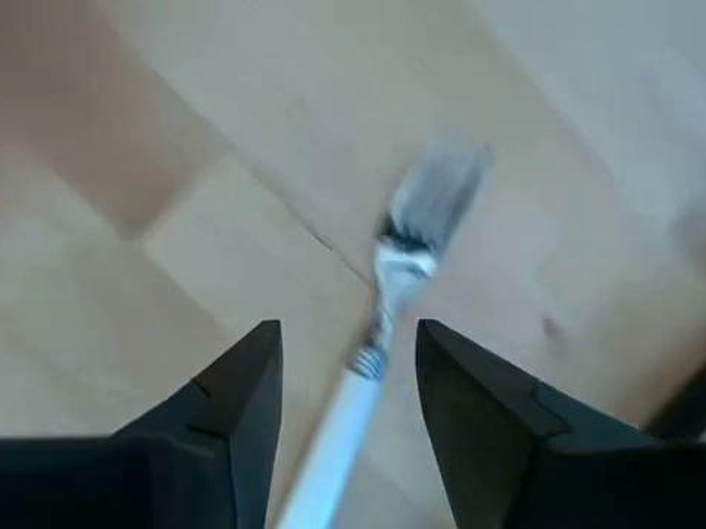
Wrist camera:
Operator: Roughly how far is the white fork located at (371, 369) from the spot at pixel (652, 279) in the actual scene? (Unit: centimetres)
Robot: 10.8
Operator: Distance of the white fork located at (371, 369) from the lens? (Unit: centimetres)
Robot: 17.0
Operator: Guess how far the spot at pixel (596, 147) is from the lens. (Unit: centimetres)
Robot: 17.9
